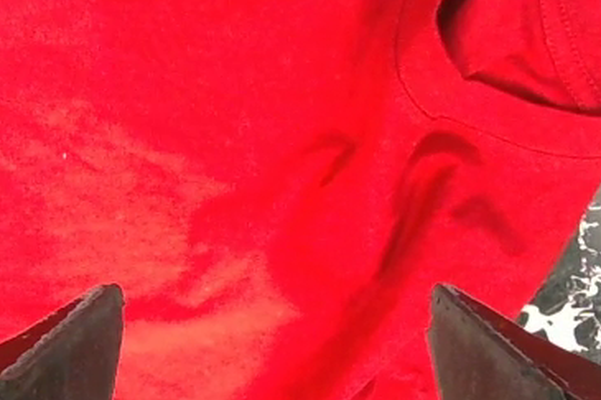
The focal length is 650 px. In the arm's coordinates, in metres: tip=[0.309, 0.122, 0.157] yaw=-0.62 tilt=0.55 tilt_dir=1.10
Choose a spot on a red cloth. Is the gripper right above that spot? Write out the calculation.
Red cloth: at (66, 53)
Spot straight below the gripper: (305, 155)
Offset right in the picture ~ -0.102 m
Offset up in the picture ~ 0.045 m
Picture right, in the arm's axes = (cos(yaw), sin(yaw)) = (cos(-0.62), sin(-0.62)) = (0.814, -0.581)
Picture up, in the arm's axes = (-sin(yaw), cos(yaw)) = (0.581, 0.814)
Move = offset right * picture right + offset up * picture up = -0.102 * (0.814, -0.581) + 0.045 * (0.581, 0.814) = (-0.057, 0.096) m
Target = tip + move = (0.309, 0.122) + (-0.057, 0.096) = (0.252, 0.218) m
Distance to move = sqrt((-0.057)**2 + 0.096**2) = 0.112 m
Lined up (within 0.02 m)? 0.112 >= 0.02, so no
